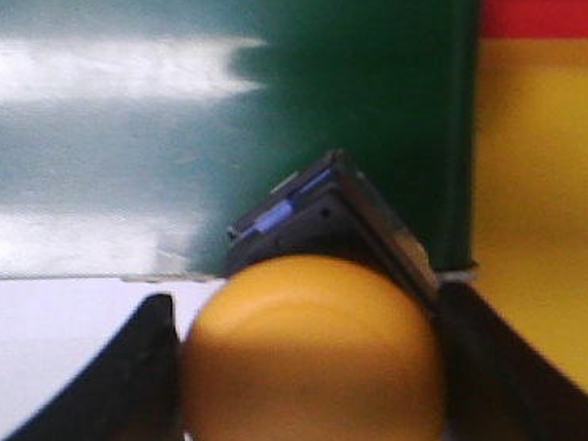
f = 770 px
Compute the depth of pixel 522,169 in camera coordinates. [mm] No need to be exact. 313
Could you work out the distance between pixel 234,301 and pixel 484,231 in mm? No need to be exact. 220
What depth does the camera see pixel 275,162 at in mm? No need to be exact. 247
